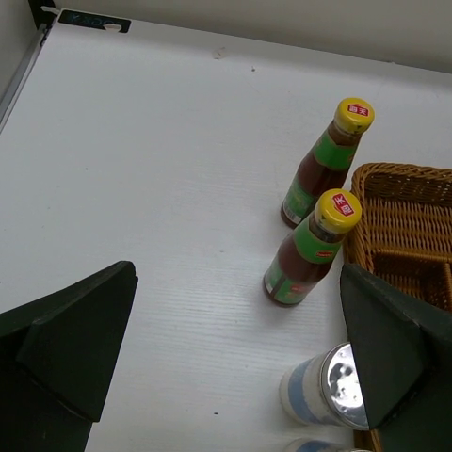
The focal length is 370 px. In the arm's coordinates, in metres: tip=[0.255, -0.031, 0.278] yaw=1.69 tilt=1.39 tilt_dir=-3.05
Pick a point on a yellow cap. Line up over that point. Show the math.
Yellow cap: pixel (355, 115)
Spot straight below the gripper: (200, 369)
Offset right in the image ≈ 0.109 m
Offset up in the image ≈ 0.181 m
Image right, in the arm's axes = (cos(yaw), sin(yaw)) = (cos(1.69), sin(1.69)) = (-0.119, 0.993)
Image up, in the arm's axes = (-sin(yaw), cos(yaw)) = (-0.993, -0.119)
Move = offset right × image right + offset up × image up = 0.109 × (-0.119, 0.993) + 0.181 × (-0.993, -0.119) = (-0.193, 0.087) m
New position = tip + move = (0.255, -0.031) + (-0.193, 0.087) = (0.062, 0.056) m
Length of the move = √((-0.193)² + 0.087²) = 0.212 m
Lined up to begin with (within 0.02 m)? 0.212 ≥ 0.02, so no
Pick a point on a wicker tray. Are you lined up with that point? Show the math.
Wicker tray: pixel (447, 234)
Spot straight below the gripper: (200, 369)
Offset right in the image ≈ 0.317 m
Offset up in the image ≈ 0.176 m
Image right, in the arm's axes = (cos(yaw), sin(yaw)) = (cos(1.69), sin(1.69)) = (-0.119, 0.993)
Image up, in the arm's axes = (-sin(yaw), cos(yaw)) = (-0.993, -0.119)
Move = offset right × image right + offset up × image up = 0.317 × (-0.119, 0.993) + 0.176 × (-0.993, -0.119) = (-0.212, 0.294) m
New position = tip + move = (0.255, -0.031) + (-0.212, 0.294) = (0.043, 0.263) m
Length of the move = √((-0.212)² + 0.294²) = 0.362 m
Lined up (within 0.02 m)? 0.362 ≥ 0.02, so no
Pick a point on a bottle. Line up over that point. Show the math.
Bottle: pixel (324, 169)
Spot straight below the gripper: (200, 369)
Offset right in the image ≈ 0.104 m
Offset up in the image ≈ 0.174 m
Image right, in the arm's axes = (cos(yaw), sin(yaw)) = (cos(1.69), sin(1.69)) = (-0.119, 0.993)
Image up, in the arm's axes = (-sin(yaw), cos(yaw)) = (-0.993, -0.119)
Move = offset right × image right + offset up × image up = 0.104 × (-0.119, 0.993) + 0.174 × (-0.993, -0.119) = (-0.185, 0.083) m
New position = tip + move = (0.255, -0.031) + (-0.185, 0.083) = (0.070, 0.052) m
Length of the move = √((-0.185)² + 0.083²) = 0.203 m
Lined up to begin with (within 0.02 m)? 0.203 ≥ 0.02, so no
